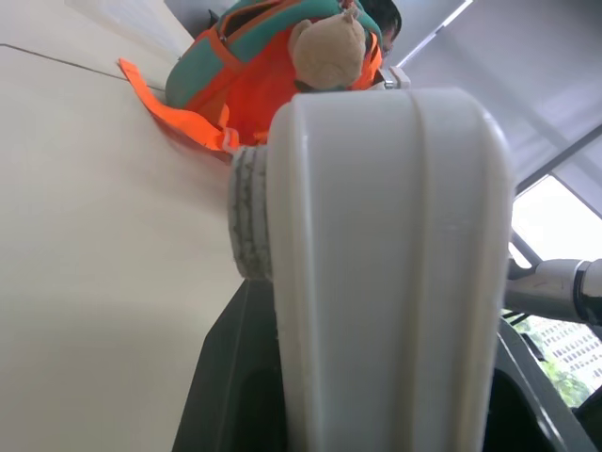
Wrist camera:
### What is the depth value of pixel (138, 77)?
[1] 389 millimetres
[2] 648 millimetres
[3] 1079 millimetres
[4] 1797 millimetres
1

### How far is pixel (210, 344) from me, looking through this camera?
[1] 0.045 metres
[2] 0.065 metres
2

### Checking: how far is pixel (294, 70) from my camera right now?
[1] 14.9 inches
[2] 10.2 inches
1

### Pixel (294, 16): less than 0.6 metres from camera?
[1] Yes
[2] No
1

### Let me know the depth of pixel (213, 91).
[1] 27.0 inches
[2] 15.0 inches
2

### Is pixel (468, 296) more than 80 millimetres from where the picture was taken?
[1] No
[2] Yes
1

